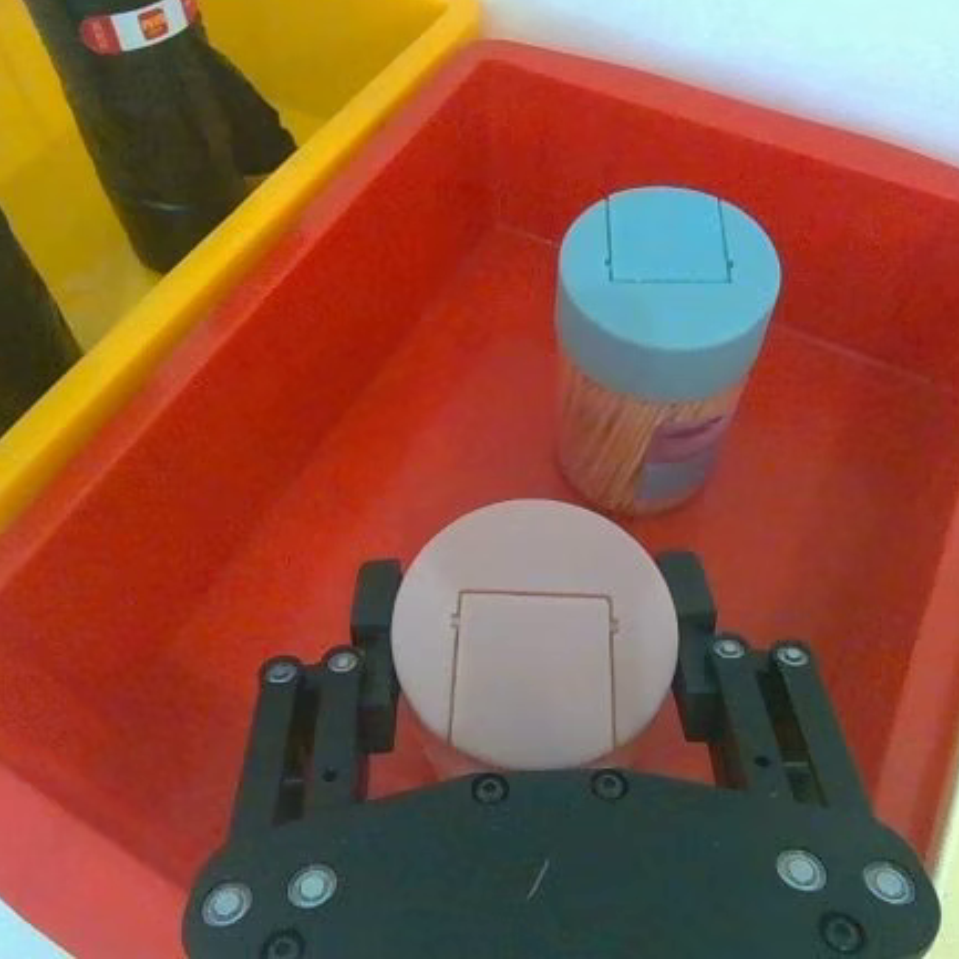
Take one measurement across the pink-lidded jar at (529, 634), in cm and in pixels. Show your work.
Physical span ≈ 4.9 cm
Opposite edges: (390, 634), (678, 634)
Span in the image = 678 - 390 = 288 px
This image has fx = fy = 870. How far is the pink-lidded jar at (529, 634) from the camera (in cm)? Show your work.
Depth = focal length · physical span / span in the image = 870 · 4.9 / 288 = 14.8 cm
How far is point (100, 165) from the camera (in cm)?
26.9
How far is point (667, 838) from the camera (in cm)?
10.2
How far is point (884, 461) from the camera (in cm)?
25.7
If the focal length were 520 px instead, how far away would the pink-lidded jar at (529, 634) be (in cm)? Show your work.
Depth = focal length · physical span / span in the image = 520 · 4.9 / 288 = 8.8 cm
